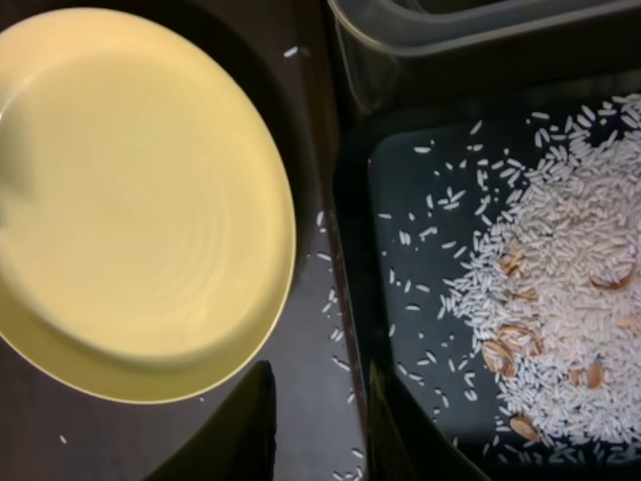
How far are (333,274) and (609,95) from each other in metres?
0.13

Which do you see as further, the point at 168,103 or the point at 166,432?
the point at 166,432

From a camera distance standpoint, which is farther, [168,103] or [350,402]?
[350,402]

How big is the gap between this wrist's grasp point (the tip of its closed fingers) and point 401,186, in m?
0.12

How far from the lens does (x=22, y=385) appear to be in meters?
0.26

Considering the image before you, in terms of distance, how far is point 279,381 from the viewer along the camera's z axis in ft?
0.74

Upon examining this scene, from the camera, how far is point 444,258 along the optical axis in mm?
194

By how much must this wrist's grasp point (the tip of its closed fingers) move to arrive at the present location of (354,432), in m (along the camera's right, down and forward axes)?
(0.019, 0.065, 0.130)

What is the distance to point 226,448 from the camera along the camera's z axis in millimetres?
62

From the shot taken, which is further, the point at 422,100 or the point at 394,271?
the point at 394,271

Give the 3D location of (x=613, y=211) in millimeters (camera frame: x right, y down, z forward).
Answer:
(116, -11, 171)

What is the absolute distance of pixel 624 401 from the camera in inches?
7.63

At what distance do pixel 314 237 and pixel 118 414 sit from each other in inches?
6.43

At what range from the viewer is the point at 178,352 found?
0.23 m

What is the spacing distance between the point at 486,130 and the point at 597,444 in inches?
6.09

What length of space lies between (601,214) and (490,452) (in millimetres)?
125

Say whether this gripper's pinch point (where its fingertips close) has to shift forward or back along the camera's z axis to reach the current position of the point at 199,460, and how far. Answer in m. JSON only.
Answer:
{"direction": "back", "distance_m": 0.036}

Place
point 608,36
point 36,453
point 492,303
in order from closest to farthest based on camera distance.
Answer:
point 608,36, point 492,303, point 36,453

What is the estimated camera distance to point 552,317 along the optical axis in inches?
7.36

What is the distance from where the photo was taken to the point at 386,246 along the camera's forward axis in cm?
19.8

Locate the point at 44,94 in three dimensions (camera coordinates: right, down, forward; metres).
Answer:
(-0.133, -0.071, 0.206)

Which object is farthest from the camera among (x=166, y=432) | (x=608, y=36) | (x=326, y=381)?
(x=166, y=432)

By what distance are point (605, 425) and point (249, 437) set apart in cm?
19.7

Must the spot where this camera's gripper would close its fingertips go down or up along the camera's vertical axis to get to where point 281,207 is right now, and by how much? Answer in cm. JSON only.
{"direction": "up", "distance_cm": 4.9}

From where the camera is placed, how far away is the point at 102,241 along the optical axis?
0.721 feet

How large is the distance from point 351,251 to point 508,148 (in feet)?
0.26

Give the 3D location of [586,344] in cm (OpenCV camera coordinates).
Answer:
(11.6, 4.5, 18.9)
